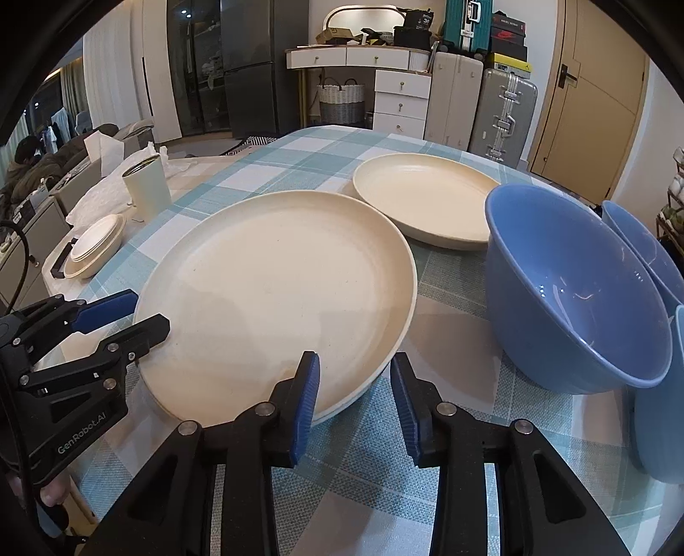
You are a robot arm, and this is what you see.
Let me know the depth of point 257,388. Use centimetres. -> I'd estimate 14.1 cm.
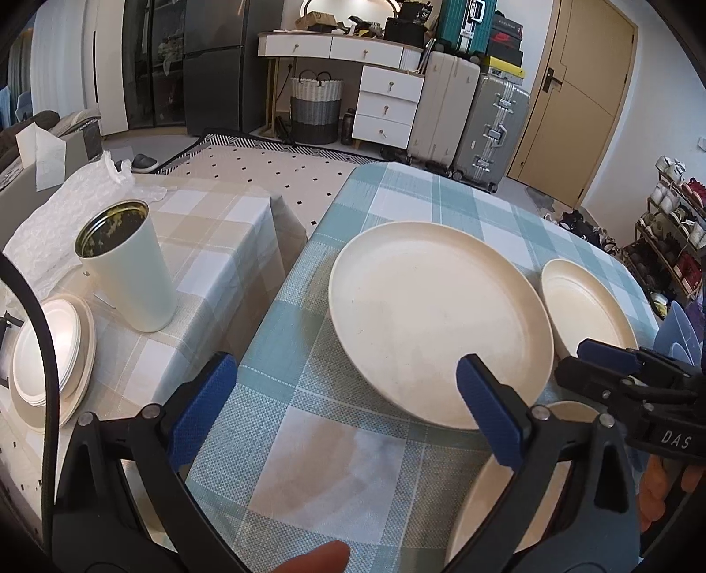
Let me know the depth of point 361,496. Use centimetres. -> I'd estimate 14.5 cm.
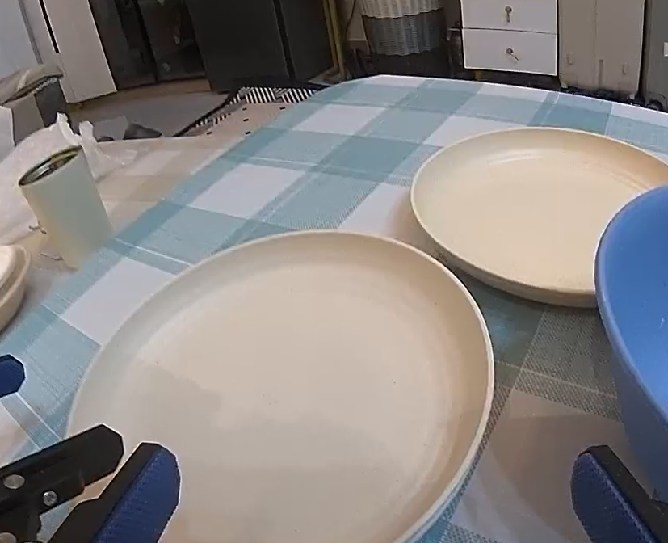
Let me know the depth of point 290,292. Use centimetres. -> I'd estimate 29.5 cm.
